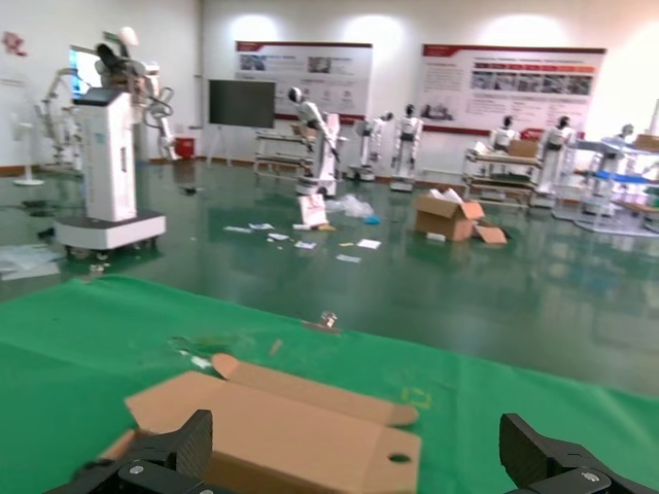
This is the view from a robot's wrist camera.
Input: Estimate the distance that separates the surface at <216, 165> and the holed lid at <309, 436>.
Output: 7.00 metres or so.
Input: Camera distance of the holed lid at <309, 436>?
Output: It's roughly 0.45 metres from the lens.
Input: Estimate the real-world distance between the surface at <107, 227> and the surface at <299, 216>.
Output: That's roughly 2.12 metres.
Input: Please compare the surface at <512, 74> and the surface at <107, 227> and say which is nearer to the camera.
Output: I'd say the surface at <107, 227>.
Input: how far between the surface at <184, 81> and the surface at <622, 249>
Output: Roughly 6.67 metres.
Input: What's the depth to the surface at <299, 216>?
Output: Looks like 4.47 metres.
